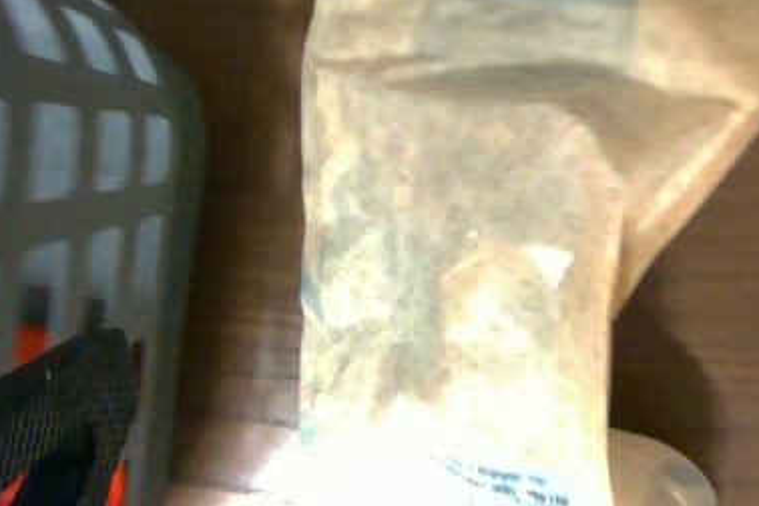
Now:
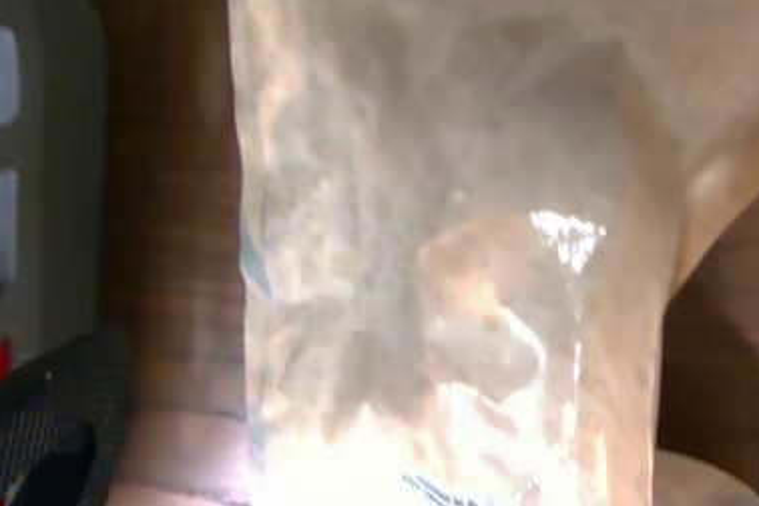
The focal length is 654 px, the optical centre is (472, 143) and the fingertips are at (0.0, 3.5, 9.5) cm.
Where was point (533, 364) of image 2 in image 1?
[525, 355]
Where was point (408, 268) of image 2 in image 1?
[434, 289]
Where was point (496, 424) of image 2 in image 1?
[500, 402]
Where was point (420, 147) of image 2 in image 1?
[444, 202]
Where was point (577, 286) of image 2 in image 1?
[555, 296]
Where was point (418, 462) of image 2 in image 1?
[441, 437]
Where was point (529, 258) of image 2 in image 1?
[521, 277]
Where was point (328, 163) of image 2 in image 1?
[374, 217]
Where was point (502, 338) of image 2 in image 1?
[503, 337]
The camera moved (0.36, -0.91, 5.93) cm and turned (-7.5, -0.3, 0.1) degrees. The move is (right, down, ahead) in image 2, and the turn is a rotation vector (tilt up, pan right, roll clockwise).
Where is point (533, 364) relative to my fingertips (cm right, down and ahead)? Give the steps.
In image 1: (525, 355)
Lens distortion: small
Corrected for the turn = (525, 355) rotated by (7.5, 0.3, -0.1) degrees = (527, 264)
Disparity in y = 264 - 364 = -100 px
Pixels from centre = 264 - 143 = 121 px
Depth = (focal length * move down - pixels from centre * move ahead) / disparity = (654 * (-0.91) - 121 * 5.93) / (-100) = (-595.14 - 717.53) / (-100) = -1312.67 / (-100) = 13.1 cm
Right of the camera = (x - centre x) * depth / focal length = (533 - 472) * 13.1 / 654 = 1.2 cm
Down from the camera = (y - centre y) * depth / focal length = (364 - 143) * 13.1 / 654 = 4.4 cm
From the fingertips = (right, down, depth) - fingertips = (1.2, 4.4, 13.1) - (0.0, 3.5, 9.5) = (1.2, 0.9, 3.6) cm
Between the fingers? no
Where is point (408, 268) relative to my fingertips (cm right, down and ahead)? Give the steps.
In image 1: (434, 289)
Lens distortion: small
Corrected for the turn = (434, 289) rotated by (7.5, 0.3, -0.1) degrees = (438, 201)
Disparity in y = 201 - 268 = -67 px
Pixels from centre = 201 - 143 = 58 px
Depth = (focal length * move down - pixels from centre * move ahead) / disparity = (654 * (-0.91) - 58 * 5.93) / (-67) = (-595.14 - 343.94) / (-67) = -939.08 / (-67) = 14.0 cm
Right of the camera = (x - centre x) * depth / focal length = (408 - 472) * 14.0 / 654 = -1.4 cm
Down from the camera = (y - centre y) * depth / focal length = (268 - 143) * 14.0 / 654 = 2.7 cm
From the fingertips = (right, down, depth) - fingertips = (-1.4, 2.7, 14.0) - (0.0, 3.5, 9.5) = (-1.4, -0.8, 4.5) cm
Between the fingers? no
